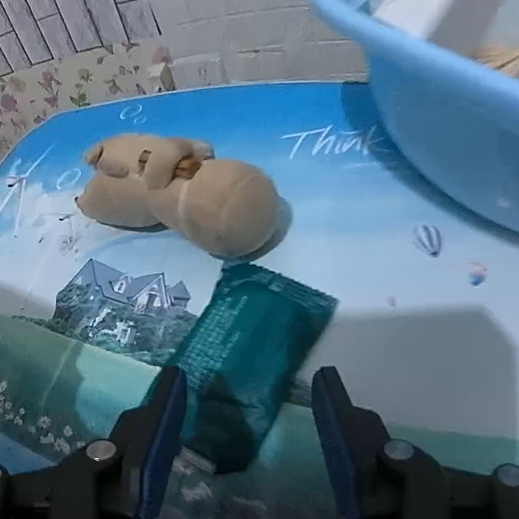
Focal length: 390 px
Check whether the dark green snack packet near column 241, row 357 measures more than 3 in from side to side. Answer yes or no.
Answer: No.
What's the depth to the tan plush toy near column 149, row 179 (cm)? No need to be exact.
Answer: 15 cm from the camera.
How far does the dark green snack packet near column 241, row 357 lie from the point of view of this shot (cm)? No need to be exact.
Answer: Approximately 14 cm.
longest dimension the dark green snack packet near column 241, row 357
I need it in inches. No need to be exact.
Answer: I'd say 3 in.
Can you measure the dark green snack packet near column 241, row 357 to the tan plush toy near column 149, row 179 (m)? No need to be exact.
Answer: That's roughly 0.08 m.
